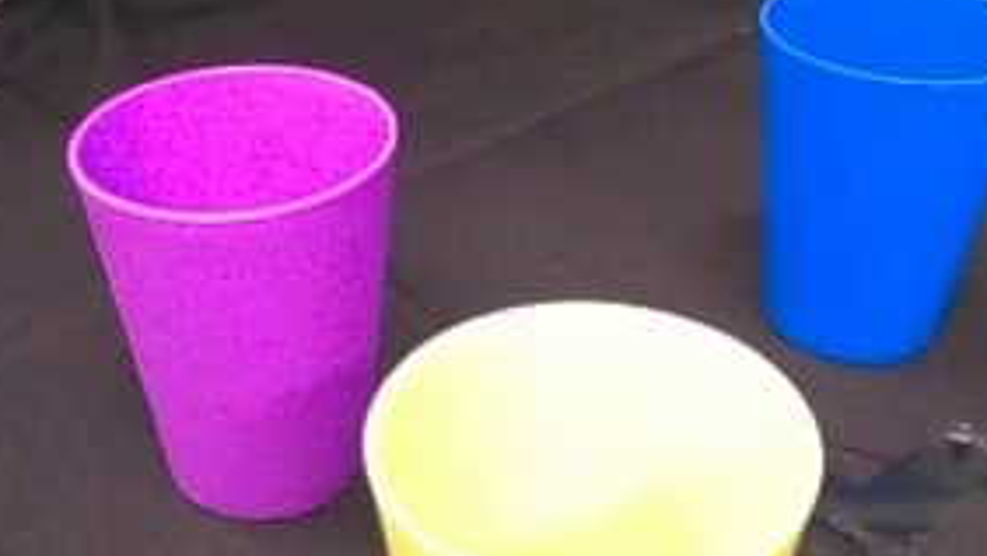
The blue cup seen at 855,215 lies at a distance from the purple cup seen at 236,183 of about 14 centimeters.
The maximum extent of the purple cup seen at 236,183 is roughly 9 centimeters.
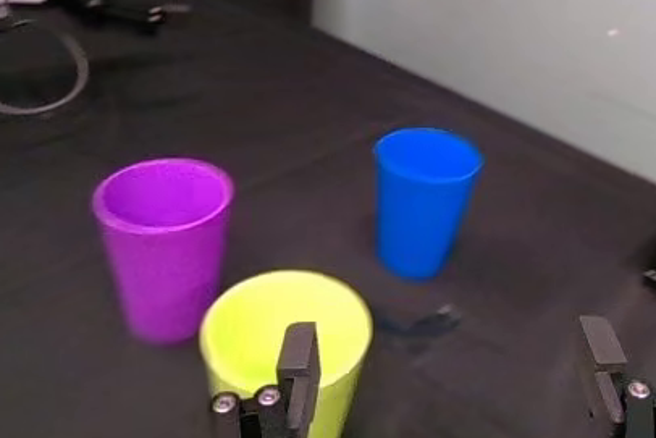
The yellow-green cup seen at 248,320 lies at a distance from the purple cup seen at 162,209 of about 11 centimeters.
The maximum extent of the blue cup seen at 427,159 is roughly 9 centimeters.
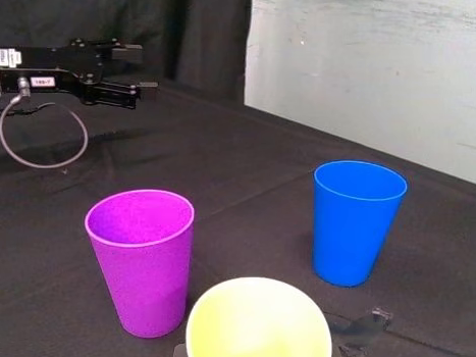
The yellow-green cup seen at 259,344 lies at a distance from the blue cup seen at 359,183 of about 18 centimeters.
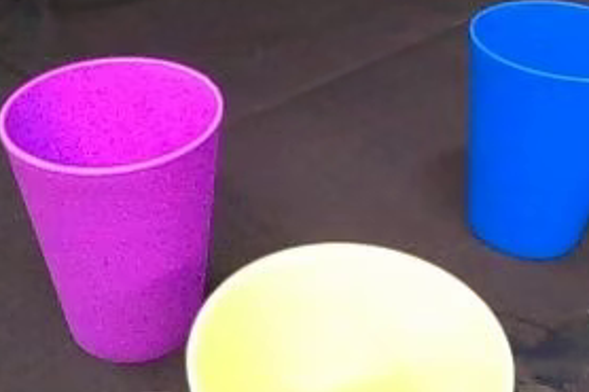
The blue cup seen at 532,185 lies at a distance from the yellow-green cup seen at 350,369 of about 13 centimeters.
